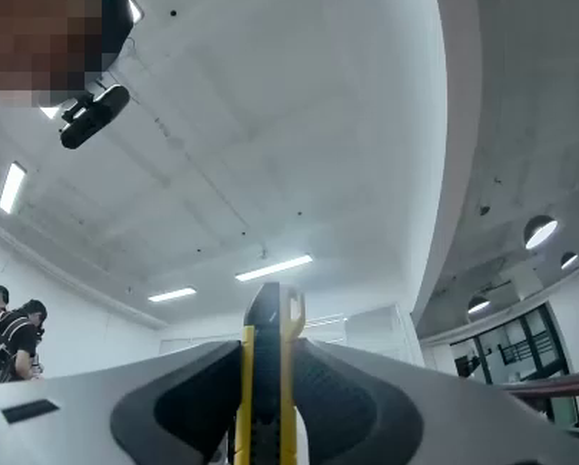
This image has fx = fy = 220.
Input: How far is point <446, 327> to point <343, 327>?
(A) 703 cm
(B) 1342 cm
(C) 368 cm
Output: C
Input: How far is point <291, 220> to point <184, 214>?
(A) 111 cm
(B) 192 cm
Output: B
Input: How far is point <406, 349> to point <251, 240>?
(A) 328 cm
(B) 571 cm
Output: A
